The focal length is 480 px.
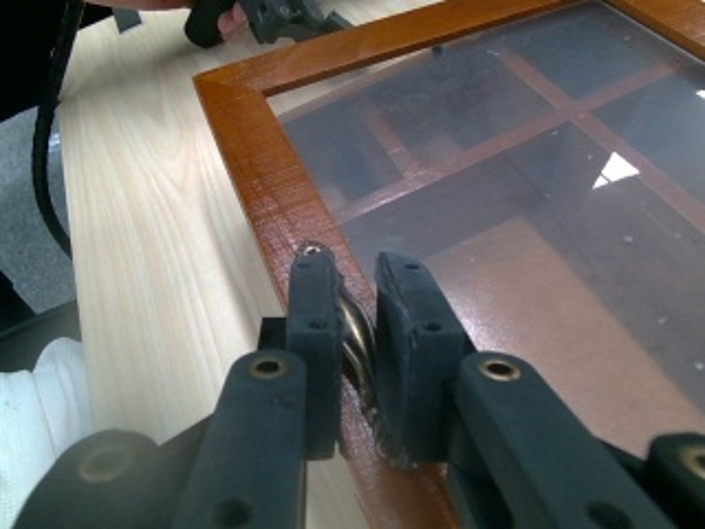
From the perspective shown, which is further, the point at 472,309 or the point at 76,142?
the point at 76,142

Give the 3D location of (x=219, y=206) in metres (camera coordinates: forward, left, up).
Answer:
(0.260, 0.074, 0.032)

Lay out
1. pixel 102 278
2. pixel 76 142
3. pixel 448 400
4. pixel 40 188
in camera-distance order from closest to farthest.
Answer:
1. pixel 448 400
2. pixel 102 278
3. pixel 76 142
4. pixel 40 188

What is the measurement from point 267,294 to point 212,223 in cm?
5.8

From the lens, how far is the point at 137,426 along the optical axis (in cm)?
20.0

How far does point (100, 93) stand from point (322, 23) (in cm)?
18.4

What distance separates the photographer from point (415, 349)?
0.079 m

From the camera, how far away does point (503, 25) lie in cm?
24.1

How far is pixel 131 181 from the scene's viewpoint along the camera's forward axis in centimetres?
28.2

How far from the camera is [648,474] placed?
0.197ft

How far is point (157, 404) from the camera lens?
20.4 centimetres

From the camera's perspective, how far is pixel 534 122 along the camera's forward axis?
211mm

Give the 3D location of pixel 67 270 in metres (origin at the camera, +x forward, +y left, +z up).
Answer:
(1.131, 0.709, -0.014)

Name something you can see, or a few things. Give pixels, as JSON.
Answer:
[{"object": "metal handle", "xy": [353, 331]}]

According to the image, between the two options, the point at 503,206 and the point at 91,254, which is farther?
the point at 91,254

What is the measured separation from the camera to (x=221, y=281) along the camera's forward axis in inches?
9.19

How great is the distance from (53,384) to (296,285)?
0.937ft

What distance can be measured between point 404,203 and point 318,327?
0.118 m
